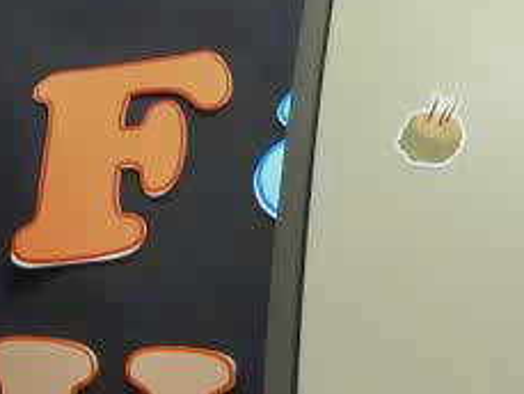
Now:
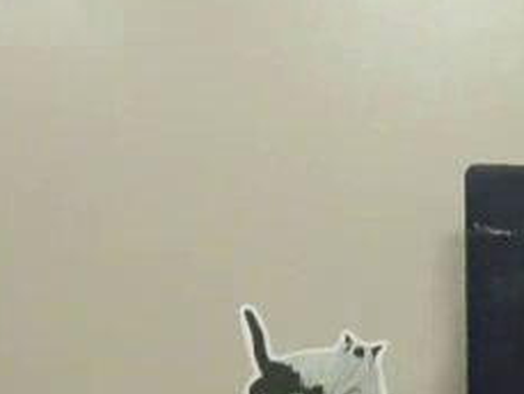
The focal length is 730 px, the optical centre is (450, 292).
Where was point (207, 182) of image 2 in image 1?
out of view
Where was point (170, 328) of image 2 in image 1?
out of view
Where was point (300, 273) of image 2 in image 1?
out of view
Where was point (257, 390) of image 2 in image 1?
out of view
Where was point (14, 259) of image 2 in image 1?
out of view
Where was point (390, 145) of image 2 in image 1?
out of view
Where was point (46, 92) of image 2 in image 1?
[378, 319]
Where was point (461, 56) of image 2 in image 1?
out of view
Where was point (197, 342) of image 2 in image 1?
out of view
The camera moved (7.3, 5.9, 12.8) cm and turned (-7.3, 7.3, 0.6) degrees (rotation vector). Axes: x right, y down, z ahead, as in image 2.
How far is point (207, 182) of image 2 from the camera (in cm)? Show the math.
Match in image 1: out of view, so can't triangulate
Depth by eye: about 25.5 cm
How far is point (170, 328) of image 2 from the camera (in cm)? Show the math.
Match in image 1: out of view, so can't triangulate
Depth by eye: about 25.1 cm
